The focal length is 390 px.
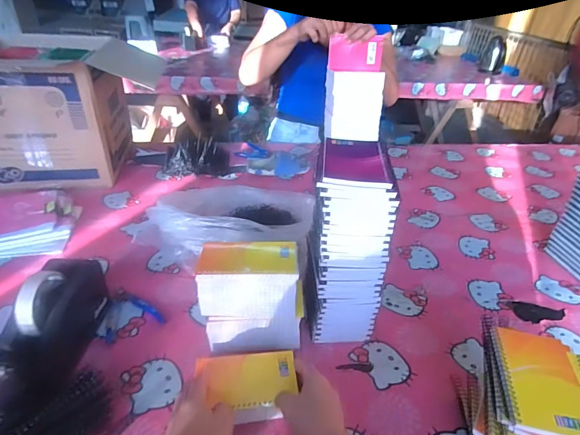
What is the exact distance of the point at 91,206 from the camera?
0.937 meters

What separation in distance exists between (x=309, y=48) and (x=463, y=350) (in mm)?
913

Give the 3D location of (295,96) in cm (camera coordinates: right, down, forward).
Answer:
(2.1, -41.2, 134.0)

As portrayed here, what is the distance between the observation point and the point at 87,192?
0.980 meters

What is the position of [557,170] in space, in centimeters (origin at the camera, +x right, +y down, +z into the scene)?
(87.7, -15.5, 124.0)

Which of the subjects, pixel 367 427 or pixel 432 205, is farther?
pixel 432 205

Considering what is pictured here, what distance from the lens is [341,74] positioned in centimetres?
100.1

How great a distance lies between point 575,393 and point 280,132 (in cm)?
114.5

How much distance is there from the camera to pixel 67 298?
547 mm

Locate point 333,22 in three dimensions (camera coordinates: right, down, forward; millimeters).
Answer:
(108, -479, 967)

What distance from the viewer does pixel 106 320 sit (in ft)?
2.078

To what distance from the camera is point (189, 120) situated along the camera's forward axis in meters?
2.661

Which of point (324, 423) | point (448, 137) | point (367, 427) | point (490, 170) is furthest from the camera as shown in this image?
point (448, 137)

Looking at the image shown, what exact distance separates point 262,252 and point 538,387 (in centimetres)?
38.4

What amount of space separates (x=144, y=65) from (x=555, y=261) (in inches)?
43.01

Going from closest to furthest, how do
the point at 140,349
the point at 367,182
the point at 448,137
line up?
1. the point at 367,182
2. the point at 140,349
3. the point at 448,137

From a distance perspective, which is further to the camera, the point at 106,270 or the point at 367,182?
the point at 106,270

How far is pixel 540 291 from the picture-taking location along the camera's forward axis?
2.410 feet

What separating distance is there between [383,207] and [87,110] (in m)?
0.755

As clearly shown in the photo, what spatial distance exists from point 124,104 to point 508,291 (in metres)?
1.085

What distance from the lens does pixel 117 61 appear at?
38.90 inches

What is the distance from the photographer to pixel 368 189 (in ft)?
1.495

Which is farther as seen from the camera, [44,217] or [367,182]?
[44,217]
